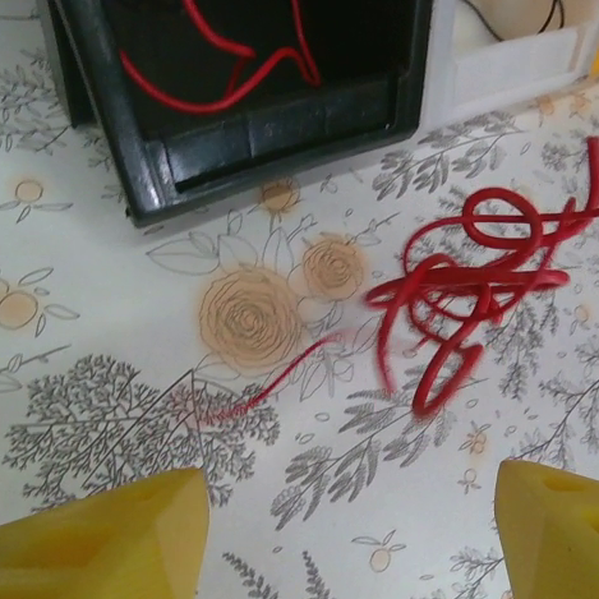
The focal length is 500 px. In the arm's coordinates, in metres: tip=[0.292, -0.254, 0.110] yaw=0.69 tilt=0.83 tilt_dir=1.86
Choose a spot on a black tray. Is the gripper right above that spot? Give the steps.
Black tray: pixel (180, 162)
Where the gripper would land: (246, 477)
Gap right in the image ≈ -0.033 m
Gap up in the image ≈ 0.093 m
Image right, in the arm's axes = (cos(yaw), sin(yaw)) = (cos(0.69), sin(0.69)) = (0.771, 0.637)
Image up, in the arm's axes = (-sin(yaw), cos(yaw)) = (-0.637, 0.771)
Move = gap right × image right + gap up × image up = -0.033 × (0.771, 0.637) + 0.093 × (-0.637, 0.771) = (-0.085, 0.051) m
Goal = tip + move = (0.292, -0.254) + (-0.085, 0.051) = (0.207, -0.203) m
Length of the move = √((-0.085)² + 0.051²) = 0.099 m
Lined up (within 0.02 m)? 0.099 ≥ 0.02, so no
